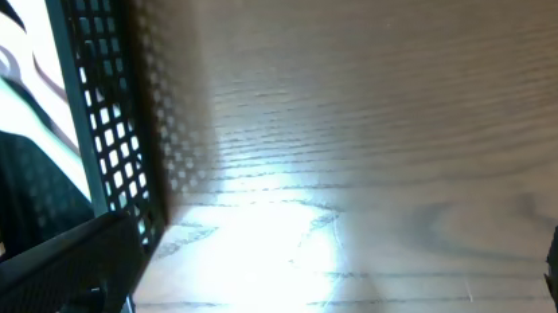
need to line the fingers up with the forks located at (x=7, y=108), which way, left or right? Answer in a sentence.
In the photo, the forks located at (x=7, y=108) are found to the left of the gripper.
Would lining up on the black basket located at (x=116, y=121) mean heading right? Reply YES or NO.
NO
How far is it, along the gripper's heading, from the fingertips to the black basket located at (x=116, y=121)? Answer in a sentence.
For the fingertips to be even with the black basket located at (x=116, y=121), the arm must advance 14.3 cm.
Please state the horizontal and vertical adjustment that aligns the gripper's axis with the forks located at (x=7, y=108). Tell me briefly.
It's 20.0 cm to the left and 4.5 cm down.
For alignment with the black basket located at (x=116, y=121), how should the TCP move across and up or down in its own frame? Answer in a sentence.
The gripper should go 12.7 cm to the left and 4.5 cm down.
